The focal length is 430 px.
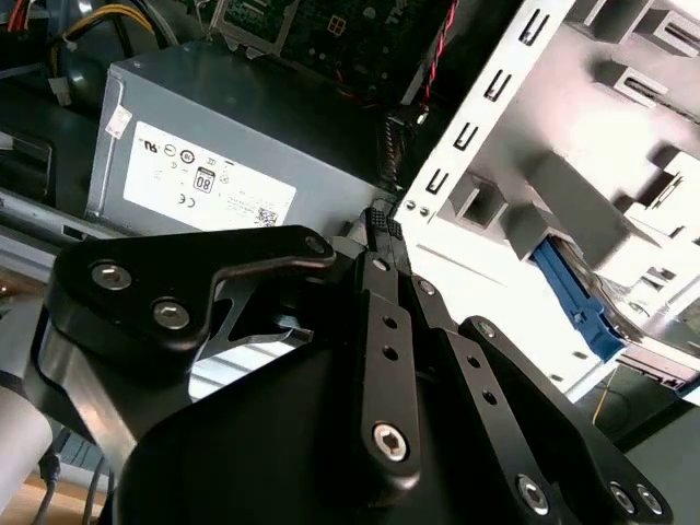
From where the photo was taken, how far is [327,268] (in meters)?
0.110

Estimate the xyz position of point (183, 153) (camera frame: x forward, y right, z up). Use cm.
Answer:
(20.2, -7.7, 5.0)

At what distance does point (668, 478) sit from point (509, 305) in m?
1.824

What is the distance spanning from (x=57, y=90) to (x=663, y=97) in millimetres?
451

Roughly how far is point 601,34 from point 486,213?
0.461ft

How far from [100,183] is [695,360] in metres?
0.358

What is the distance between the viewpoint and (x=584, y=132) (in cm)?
33.6

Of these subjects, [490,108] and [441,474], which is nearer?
[441,474]

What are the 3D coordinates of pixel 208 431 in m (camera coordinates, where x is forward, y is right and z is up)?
(0.061, -0.020, -0.024)

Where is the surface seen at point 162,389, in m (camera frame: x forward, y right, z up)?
(0.071, -0.031, -0.021)

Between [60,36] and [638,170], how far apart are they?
1.435 feet

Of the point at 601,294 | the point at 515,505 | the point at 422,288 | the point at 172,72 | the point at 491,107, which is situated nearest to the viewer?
the point at 515,505

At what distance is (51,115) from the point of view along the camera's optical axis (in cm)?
30.9

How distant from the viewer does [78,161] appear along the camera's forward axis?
281mm

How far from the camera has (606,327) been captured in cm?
25.7

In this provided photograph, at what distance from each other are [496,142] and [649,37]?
11.6 cm

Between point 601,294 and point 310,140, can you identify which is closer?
point 310,140

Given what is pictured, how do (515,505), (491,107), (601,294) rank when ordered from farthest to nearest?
(601,294) > (491,107) > (515,505)

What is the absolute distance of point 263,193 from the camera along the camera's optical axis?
8.29 inches

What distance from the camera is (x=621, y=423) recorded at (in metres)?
1.757

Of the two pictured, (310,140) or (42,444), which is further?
(42,444)

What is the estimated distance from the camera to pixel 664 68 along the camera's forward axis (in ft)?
1.004

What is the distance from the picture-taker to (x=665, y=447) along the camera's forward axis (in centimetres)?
170.0
